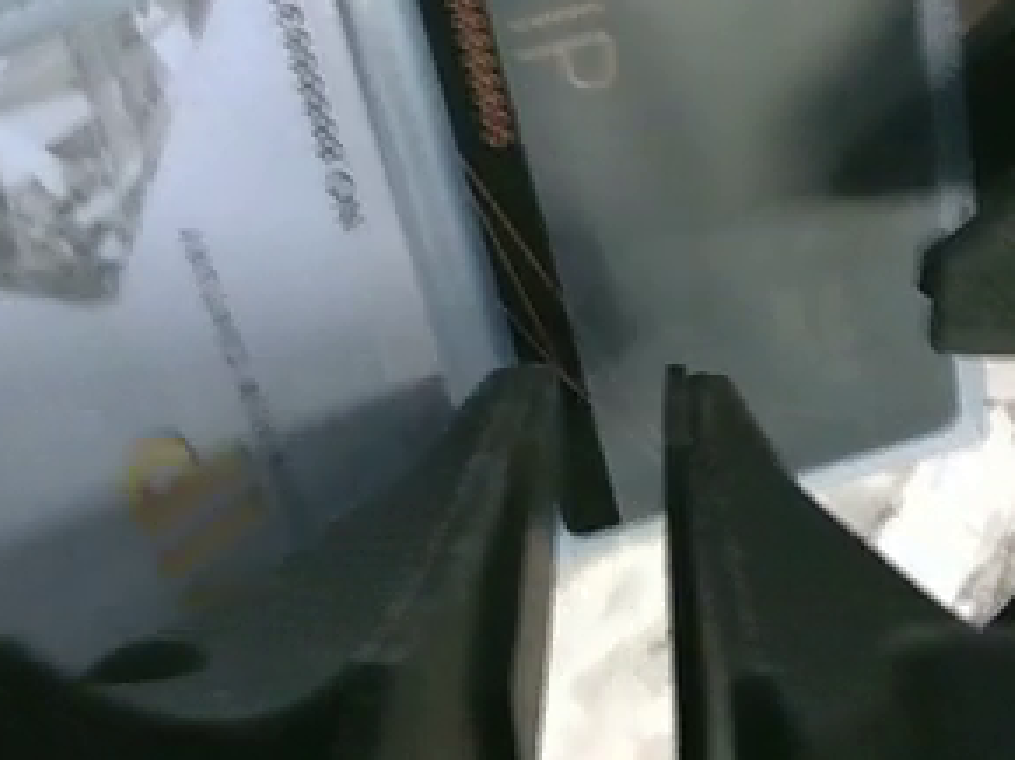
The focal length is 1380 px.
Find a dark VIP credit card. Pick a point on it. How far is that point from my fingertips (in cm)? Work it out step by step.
Where the fingertips would meet: pixel (611, 405), depth ≈ 14.9 cm
Dark VIP credit card: pixel (673, 12), depth ≈ 14.7 cm
Ahead = object depth - fingertip depth = 14.7 - 14.9 = -0.2 cm
Right of the fingertips ≈ 0.7 cm
Down from the fingertips ≈ -4.2 cm
Total distance = sqrt(ahead^2 + right^2 + down^2) = sqrt((-0.2)^2 + 0.7^2 + (-4.2)^2) = 4.3 cm
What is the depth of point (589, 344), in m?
0.159
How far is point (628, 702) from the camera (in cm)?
20.1
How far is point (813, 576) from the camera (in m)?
0.088
